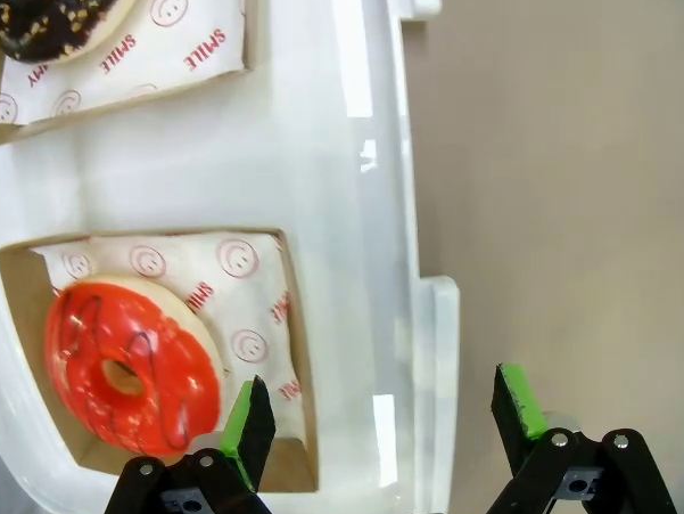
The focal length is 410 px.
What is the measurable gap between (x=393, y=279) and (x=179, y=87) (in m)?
0.116

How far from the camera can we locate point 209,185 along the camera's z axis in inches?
6.35

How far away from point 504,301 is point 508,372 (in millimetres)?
62

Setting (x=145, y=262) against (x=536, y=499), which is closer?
(x=536, y=499)

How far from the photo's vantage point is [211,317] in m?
0.178

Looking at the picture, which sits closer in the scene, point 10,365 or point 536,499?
point 536,499

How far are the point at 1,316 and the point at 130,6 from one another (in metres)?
0.184

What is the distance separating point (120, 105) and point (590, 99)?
0.663 feet

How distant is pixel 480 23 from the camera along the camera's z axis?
0.148m

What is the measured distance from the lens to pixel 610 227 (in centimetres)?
17.4

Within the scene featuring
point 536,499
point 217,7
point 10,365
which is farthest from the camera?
point 10,365

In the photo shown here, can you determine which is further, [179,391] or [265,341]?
[265,341]

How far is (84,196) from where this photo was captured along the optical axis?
0.534 ft

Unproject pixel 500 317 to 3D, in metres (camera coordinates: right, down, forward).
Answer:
(0.075, 0.029, 0.186)

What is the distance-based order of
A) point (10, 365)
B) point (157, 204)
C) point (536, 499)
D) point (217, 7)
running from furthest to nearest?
point (10, 365), point (157, 204), point (217, 7), point (536, 499)

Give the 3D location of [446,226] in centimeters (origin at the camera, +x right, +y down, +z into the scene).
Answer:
(4.5, -1.3, 17.3)

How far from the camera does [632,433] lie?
8.5 centimetres

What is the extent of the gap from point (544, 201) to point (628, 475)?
0.418ft

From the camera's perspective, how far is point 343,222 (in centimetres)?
16.3

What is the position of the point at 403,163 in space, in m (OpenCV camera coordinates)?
(0.022, -0.034, 0.147)

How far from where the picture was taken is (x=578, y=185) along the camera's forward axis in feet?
0.551

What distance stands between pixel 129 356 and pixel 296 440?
0.095 meters

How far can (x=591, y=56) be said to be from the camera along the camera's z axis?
0.150m
